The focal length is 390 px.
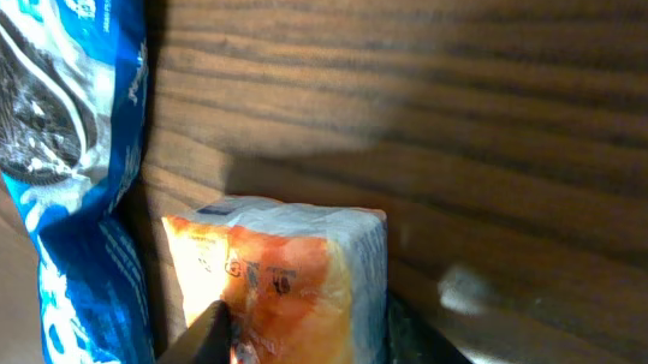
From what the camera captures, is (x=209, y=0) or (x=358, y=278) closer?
(x=358, y=278)

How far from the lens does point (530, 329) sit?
83mm

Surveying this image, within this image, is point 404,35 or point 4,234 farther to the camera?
point 4,234

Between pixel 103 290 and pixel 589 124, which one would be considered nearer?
pixel 589 124

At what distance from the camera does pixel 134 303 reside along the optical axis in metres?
0.131

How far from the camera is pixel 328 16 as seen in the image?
0.087 metres

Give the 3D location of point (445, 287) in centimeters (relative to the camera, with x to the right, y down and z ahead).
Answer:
(2.7, 2.4, 9.0)

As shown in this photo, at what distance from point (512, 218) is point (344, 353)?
0.043 meters

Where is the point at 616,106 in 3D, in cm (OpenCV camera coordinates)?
(4.9, -1.3, 6.8)

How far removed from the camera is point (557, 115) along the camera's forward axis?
72mm

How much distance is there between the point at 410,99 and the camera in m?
0.083

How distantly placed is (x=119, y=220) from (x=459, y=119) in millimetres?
117

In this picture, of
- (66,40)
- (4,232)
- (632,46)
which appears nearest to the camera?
(632,46)

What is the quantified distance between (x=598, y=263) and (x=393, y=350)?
0.135 feet

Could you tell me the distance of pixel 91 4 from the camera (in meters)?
0.090

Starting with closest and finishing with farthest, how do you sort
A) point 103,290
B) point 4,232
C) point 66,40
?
point 66,40 < point 103,290 < point 4,232

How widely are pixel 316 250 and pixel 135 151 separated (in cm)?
7.6

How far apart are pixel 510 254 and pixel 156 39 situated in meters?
0.109

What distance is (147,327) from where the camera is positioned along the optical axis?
0.138 meters

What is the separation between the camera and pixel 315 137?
3.77 inches

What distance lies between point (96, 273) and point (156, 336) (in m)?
0.045

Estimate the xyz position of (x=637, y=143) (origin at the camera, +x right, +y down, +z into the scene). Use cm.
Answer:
(5.2, -0.6, 6.8)

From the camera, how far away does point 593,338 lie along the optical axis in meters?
0.078
